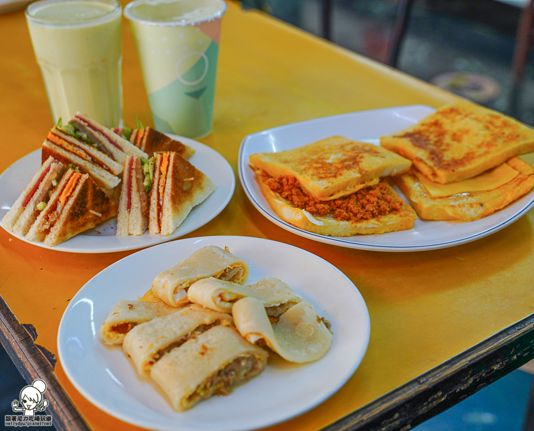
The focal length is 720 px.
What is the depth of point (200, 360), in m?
0.436
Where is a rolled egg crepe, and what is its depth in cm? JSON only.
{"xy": [207, 366], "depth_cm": 43.3}
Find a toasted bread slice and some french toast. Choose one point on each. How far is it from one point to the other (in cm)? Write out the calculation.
Toasted bread slice: at (342, 225), depth ≈ 55.7 cm
French toast: at (331, 165), depth ≈ 60.9 cm
Offset in the image plane ≈ 5.0 cm
Depth offset = 60.9 - 55.7 = 5.2 cm
Total distance = sqrt(offset in the image plane^2 + depth offset^2) = sqrt(5.0^2 + 5.2^2) = 7.2 cm
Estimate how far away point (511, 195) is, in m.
0.597
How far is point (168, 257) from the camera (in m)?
0.524
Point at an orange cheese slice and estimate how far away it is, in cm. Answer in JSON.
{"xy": [471, 183], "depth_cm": 62.1}
